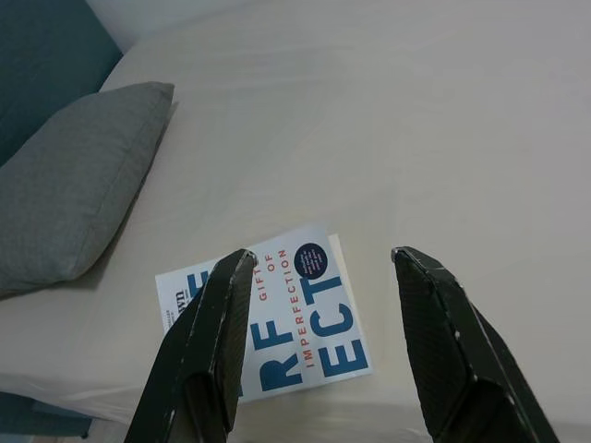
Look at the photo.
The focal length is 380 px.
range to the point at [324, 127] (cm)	53.7
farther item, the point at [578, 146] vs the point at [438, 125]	point at [438, 125]
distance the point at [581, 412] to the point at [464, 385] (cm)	31.6
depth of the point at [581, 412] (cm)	28.9
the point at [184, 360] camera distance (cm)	6.8
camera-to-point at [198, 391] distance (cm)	6.8
